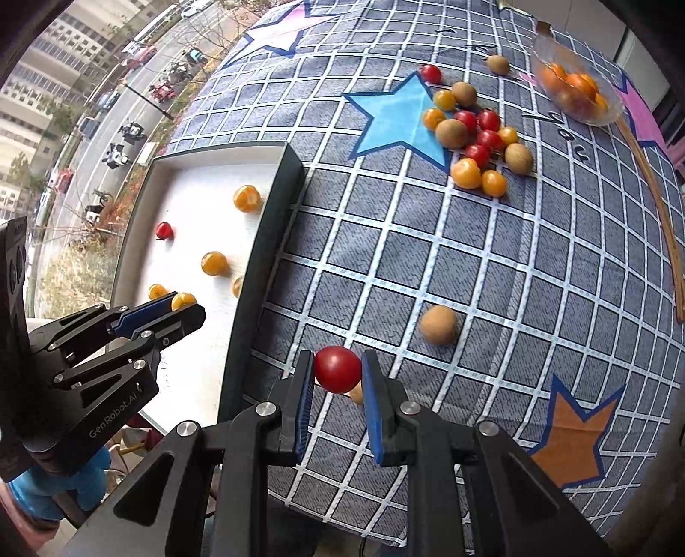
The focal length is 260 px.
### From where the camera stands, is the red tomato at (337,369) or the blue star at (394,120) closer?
The red tomato.

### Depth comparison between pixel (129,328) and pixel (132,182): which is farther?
Pixel (132,182).

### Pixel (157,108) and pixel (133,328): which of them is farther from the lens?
Pixel (157,108).

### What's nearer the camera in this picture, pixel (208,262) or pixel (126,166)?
Pixel (208,262).

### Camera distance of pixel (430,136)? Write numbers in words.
Nineteen centimetres.

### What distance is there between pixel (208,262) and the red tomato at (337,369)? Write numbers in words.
Seventeen centimetres.

